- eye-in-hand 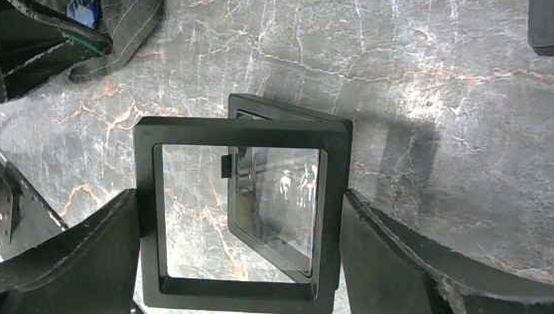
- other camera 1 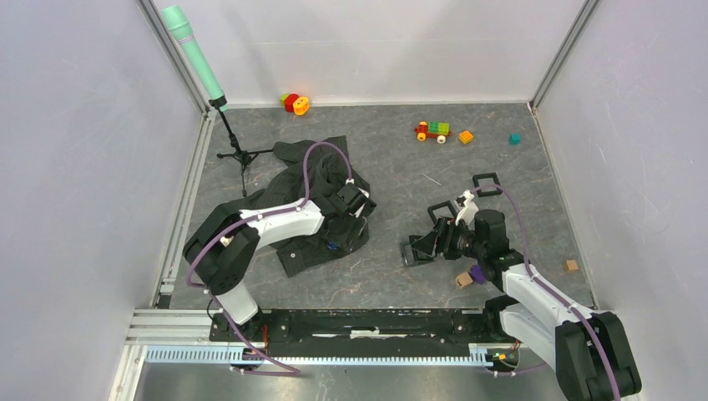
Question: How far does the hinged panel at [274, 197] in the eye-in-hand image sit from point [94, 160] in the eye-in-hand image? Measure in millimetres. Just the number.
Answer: 213

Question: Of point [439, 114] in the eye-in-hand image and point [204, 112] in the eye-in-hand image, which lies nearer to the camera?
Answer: point [439, 114] in the eye-in-hand image

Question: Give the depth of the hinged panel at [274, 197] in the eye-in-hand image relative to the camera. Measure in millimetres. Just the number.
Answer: 161

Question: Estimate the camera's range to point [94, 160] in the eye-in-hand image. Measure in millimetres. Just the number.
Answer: 321

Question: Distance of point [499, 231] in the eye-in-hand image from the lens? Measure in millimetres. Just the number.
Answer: 145

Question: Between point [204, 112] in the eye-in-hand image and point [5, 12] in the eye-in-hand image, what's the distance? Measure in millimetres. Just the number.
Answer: 117

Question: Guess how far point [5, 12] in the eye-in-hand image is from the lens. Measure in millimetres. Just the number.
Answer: 213

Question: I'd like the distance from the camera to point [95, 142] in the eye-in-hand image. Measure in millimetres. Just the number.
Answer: 318

